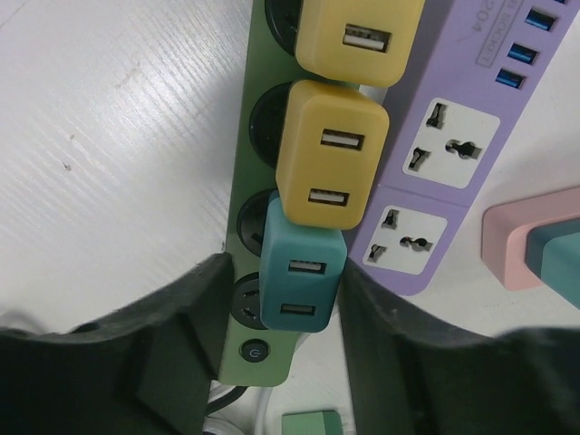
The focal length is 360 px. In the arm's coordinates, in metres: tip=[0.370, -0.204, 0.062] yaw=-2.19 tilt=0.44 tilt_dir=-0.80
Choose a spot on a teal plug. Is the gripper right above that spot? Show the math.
Teal plug: at (553, 249)
Going straight down, the gripper lands at: (283, 259)
Gap right in the picture ~ 0.126 m
Gap up in the picture ~ -0.004 m
Picture right, in the arm's axes = (cos(yaw), sin(yaw)) = (cos(-2.19), sin(-2.19)) = (-0.580, -0.814)
Picture up, in the arm's axes = (-sin(yaw), cos(yaw)) = (0.814, -0.580)
Move = gap right * picture right + gap up * picture up = 0.126 * (-0.580, -0.814) + (-0.004) * (0.814, -0.580) = (-0.076, -0.100) m
Goal = tip + move = (0.370, -0.204) + (-0.076, -0.100) = (0.294, -0.304) m
Distance to move = sqrt((-0.076)**2 + (-0.100)**2) = 0.126 m
Lined up (within 0.02 m)? 0.126 >= 0.02, so no
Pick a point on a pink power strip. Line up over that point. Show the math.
Pink power strip: at (508, 222)
Going straight down, the gripper lands at: (283, 259)
Gap right in the picture ~ 0.120 m
Gap up in the picture ~ -0.002 m
Picture right, in the arm's axes = (cos(yaw), sin(yaw)) = (cos(-2.19), sin(-2.19)) = (-0.580, -0.814)
Picture up, in the arm's axes = (-sin(yaw), cos(yaw)) = (0.814, -0.580)
Move = gap right * picture right + gap up * picture up = 0.120 * (-0.580, -0.814) + (-0.002) * (0.814, -0.580) = (-0.071, -0.097) m
Goal = tip + move = (0.370, -0.204) + (-0.071, -0.097) = (0.299, -0.301) m
Distance to move = sqrt((-0.071)**2 + (-0.097)**2) = 0.120 m
Lined up before moving (within 0.02 m)? 0.120 >= 0.02, so no
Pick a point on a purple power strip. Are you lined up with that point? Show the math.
Purple power strip: at (456, 65)
Going straight down, the gripper lands at: (283, 259)
Gap right in the picture ~ 0.068 m
Gap up in the picture ~ 0.075 m
Picture right, in the arm's axes = (cos(yaw), sin(yaw)) = (cos(-2.19), sin(-2.19)) = (-0.580, -0.814)
Picture up, in the arm's axes = (-sin(yaw), cos(yaw)) = (0.814, -0.580)
Move = gap right * picture right + gap up * picture up = 0.068 * (-0.580, -0.814) + 0.075 * (0.814, -0.580) = (0.022, -0.099) m
Goal = tip + move = (0.370, -0.204) + (0.022, -0.099) = (0.392, -0.303) m
Distance to move = sqrt(0.022**2 + (-0.099)**2) = 0.101 m
Lined up (within 0.02 m)? 0.101 >= 0.02, so no
